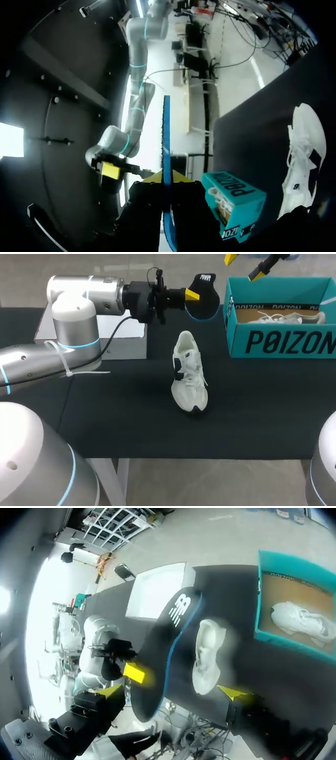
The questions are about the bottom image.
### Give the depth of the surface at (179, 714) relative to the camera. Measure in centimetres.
approx. 121.4 centimetres

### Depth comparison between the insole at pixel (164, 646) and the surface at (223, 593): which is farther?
the surface at (223, 593)

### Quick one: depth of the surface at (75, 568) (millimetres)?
approx. 3074 millimetres

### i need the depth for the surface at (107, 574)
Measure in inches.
approx. 146.4 inches

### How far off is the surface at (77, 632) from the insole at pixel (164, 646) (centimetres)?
approx. 419.0 centimetres

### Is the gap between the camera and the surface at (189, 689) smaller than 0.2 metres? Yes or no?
no

